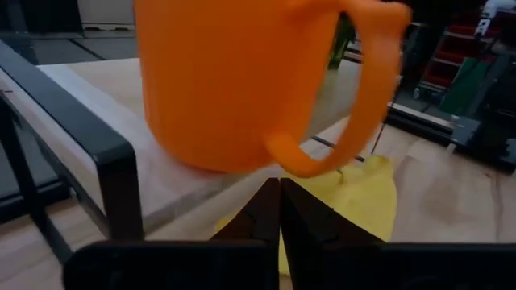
Input: Shift the hand to face the orange mug @ 234,52: how much over and up or down?
Output: 2 cm to the left / 6 cm up
Input: How much distance separates the camera from the orange mug @ 234,52?
Output: about 9 cm
Input: How far the fingers are from the yellow cloth @ 357,192?
Output: about 23 cm
